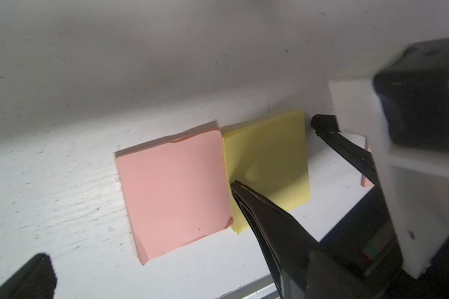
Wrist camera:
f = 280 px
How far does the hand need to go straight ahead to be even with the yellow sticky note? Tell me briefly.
Roughly 12.6 centimeters.

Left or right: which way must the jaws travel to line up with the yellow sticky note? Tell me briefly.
Going by the photo, right.

